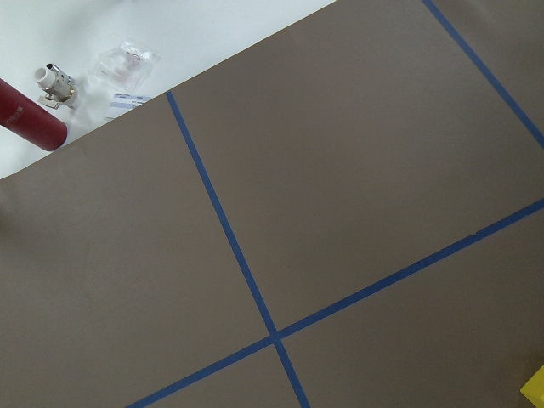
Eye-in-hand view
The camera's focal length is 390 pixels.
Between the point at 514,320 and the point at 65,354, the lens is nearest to the point at 514,320.
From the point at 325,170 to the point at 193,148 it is 19.5 centimetres.
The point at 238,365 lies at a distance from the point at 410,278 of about 23.2 centimetres.
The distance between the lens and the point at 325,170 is 52.8 centimetres.
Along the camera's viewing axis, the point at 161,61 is 74.7 centimetres out.
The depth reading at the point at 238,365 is 47.9 centimetres.
